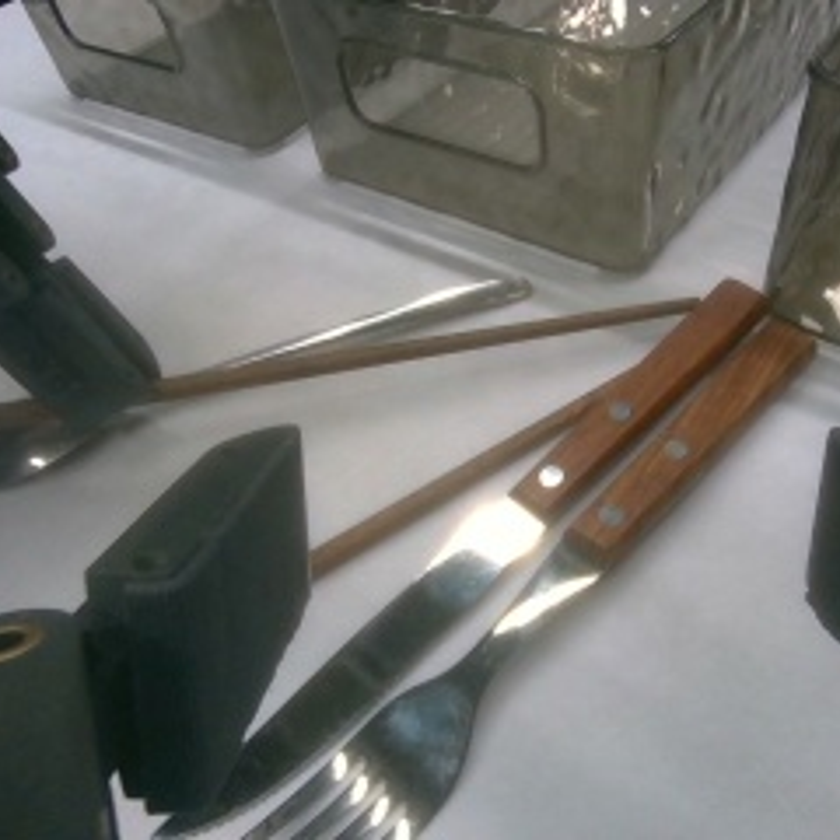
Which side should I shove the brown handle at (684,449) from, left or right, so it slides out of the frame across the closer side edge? left
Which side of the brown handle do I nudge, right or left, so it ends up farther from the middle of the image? left
